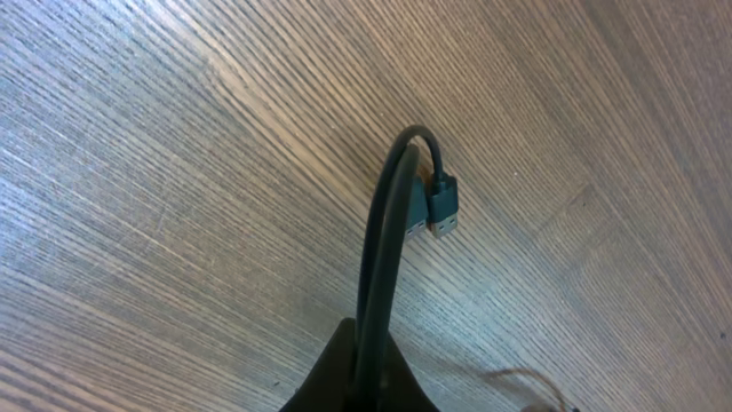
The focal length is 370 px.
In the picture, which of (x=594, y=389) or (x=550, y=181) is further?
(x=594, y=389)

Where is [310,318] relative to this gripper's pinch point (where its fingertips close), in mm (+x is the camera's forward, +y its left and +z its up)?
(74, 25, -17)

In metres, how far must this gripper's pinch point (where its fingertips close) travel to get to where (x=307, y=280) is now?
0.07

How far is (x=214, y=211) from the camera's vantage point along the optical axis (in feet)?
0.48

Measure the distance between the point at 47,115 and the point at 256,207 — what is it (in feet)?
0.24

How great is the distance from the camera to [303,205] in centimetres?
15.5

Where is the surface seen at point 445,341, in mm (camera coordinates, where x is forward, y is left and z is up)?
(196, -42, -71)

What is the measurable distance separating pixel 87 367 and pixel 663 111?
0.30 m

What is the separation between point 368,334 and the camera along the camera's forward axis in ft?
0.24

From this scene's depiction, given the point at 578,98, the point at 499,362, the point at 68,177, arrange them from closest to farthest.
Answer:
the point at 68,177, the point at 578,98, the point at 499,362

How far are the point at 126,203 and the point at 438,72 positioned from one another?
13.2 cm

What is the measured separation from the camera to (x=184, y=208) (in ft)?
0.47

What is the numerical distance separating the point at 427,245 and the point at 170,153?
0.377 ft

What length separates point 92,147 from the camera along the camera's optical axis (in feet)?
0.42

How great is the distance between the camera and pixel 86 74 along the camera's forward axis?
0.12 m

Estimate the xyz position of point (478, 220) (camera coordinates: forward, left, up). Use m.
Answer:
(0.181, -0.055, -0.006)

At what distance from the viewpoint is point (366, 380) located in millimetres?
66

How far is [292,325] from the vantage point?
0.551ft

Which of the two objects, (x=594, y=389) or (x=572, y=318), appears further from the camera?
(x=594, y=389)

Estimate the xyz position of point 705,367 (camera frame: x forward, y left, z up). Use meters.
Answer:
(0.274, -0.252, -0.120)

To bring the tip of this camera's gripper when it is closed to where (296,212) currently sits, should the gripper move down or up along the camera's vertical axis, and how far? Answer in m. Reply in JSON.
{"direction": "up", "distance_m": 0.032}

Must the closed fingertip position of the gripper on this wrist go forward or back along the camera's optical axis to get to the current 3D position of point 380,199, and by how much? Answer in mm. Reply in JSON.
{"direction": "forward", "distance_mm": 51}

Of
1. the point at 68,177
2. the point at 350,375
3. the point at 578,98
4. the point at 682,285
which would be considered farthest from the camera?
the point at 682,285

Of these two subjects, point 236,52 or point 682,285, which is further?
point 682,285

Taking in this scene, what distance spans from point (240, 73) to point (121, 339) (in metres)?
0.12

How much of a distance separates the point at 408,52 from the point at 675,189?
0.18 metres

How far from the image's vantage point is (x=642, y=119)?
194mm
